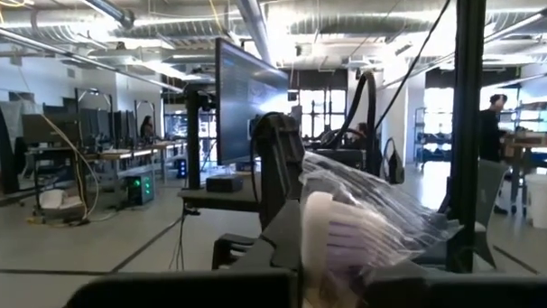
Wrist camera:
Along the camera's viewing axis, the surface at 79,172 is 4.155 metres out.
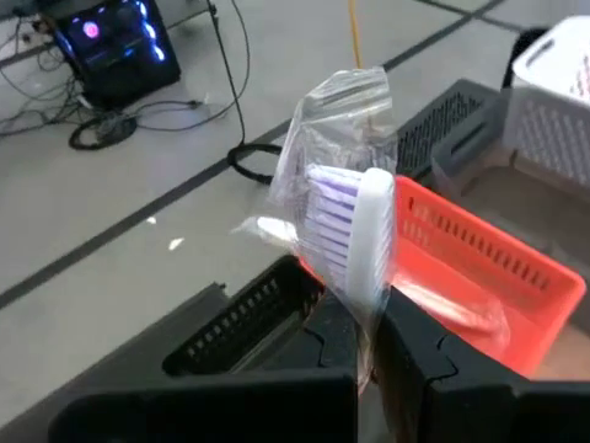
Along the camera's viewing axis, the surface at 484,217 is 0.345 metres out.
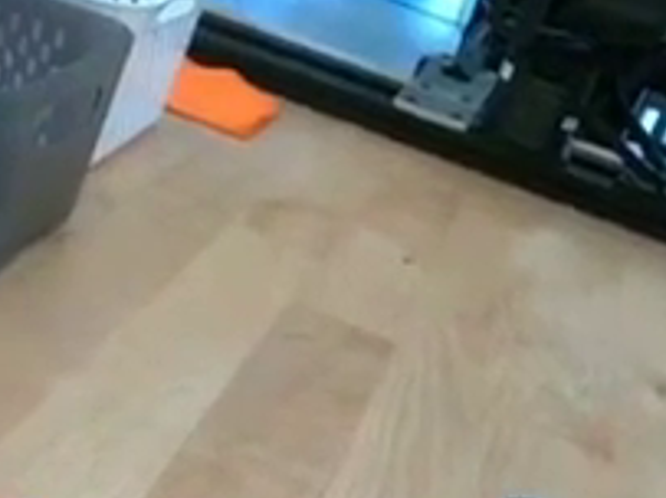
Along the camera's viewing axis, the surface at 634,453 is 0.432 metres out.
